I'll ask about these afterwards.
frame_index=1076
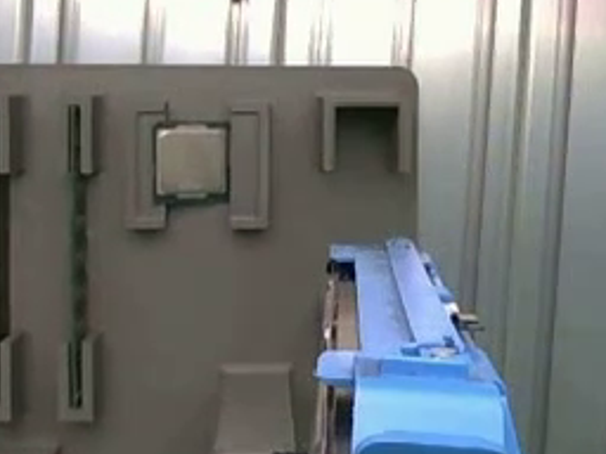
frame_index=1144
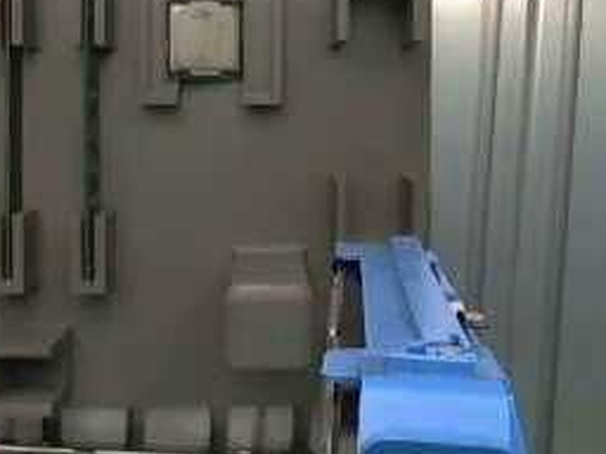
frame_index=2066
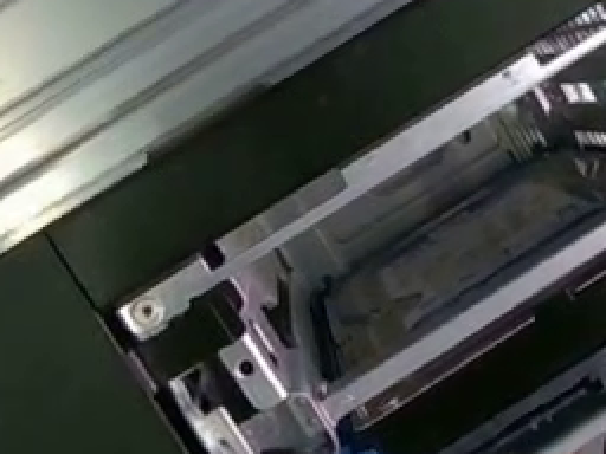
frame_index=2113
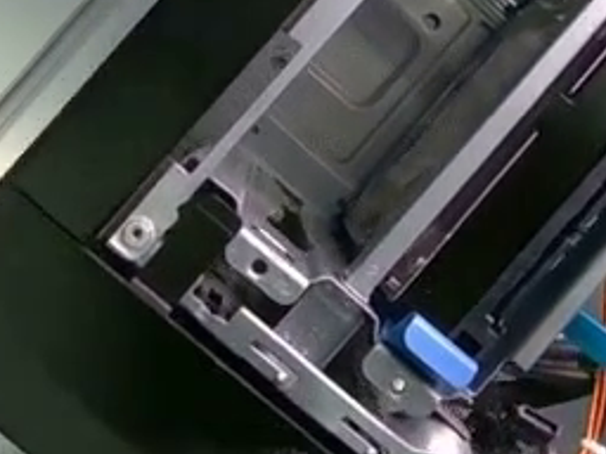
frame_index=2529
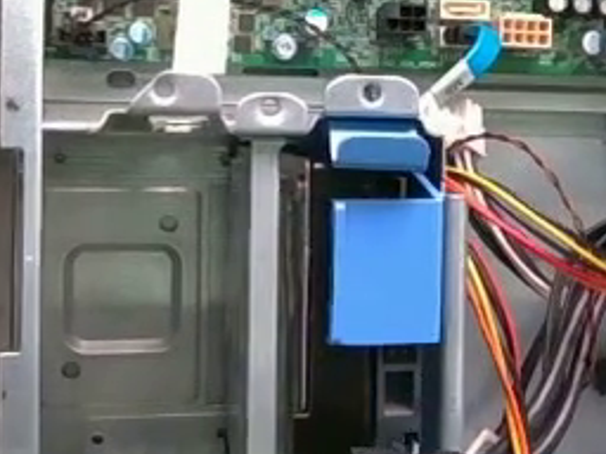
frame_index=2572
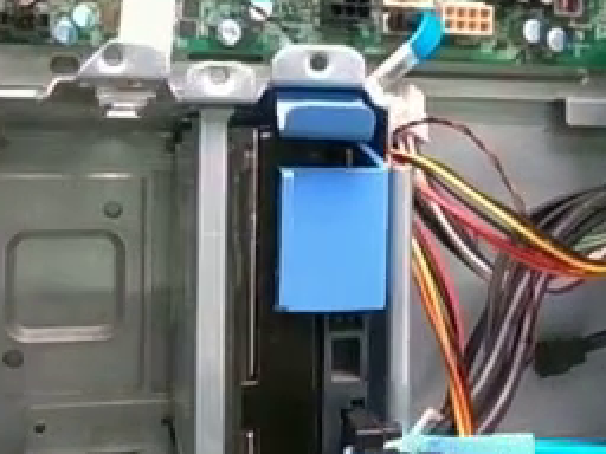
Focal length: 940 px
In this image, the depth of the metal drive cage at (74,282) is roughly 31.8 cm.
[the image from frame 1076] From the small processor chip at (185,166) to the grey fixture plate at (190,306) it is 6.6 cm.
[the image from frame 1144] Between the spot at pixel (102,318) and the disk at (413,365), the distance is 33.7 cm.
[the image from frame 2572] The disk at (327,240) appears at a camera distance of 17.3 cm.
